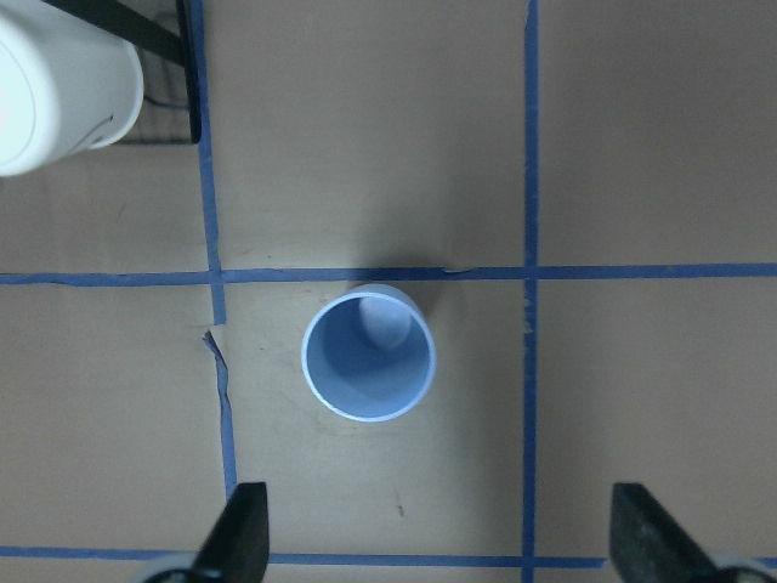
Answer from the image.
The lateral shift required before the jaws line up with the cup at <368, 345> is 3 centimeters left.
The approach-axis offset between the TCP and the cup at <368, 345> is 28 centimeters.
